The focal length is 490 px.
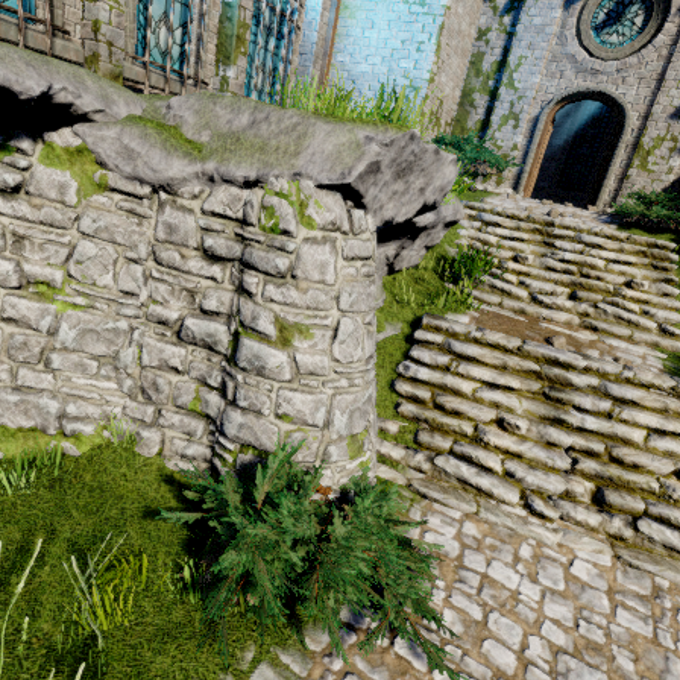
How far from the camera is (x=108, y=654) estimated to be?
3.51 meters

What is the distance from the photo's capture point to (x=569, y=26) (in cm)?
1322

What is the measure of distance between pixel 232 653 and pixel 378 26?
13527mm

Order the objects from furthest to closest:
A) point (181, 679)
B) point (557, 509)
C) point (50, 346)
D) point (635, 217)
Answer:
point (635, 217) > point (557, 509) > point (50, 346) > point (181, 679)

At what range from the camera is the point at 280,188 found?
4951 millimetres

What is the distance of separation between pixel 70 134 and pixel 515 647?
6.72m

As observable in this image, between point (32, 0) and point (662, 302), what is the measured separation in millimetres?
11315

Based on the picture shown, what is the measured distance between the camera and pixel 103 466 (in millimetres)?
5411

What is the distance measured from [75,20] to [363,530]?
8.05 m

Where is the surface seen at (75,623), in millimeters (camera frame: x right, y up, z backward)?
(-2120, -2265, -3687)

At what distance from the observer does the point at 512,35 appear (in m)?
13.9

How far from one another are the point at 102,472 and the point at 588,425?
253 inches

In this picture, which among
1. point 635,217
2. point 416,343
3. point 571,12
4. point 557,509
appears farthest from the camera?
point 571,12

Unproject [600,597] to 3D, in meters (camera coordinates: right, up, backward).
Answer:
(2.86, -2.84, -5.31)

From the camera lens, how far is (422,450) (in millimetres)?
6736

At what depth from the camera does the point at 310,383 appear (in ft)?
16.2

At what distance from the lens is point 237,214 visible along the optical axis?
5.07 meters

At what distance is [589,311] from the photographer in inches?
364

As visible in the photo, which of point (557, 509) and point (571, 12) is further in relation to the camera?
point (571, 12)

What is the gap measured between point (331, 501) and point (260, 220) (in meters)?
2.99

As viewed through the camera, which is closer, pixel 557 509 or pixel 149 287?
pixel 149 287

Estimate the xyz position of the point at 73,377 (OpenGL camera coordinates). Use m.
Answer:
(-3.05, -0.43, -5.42)

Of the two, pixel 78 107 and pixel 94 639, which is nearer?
pixel 94 639
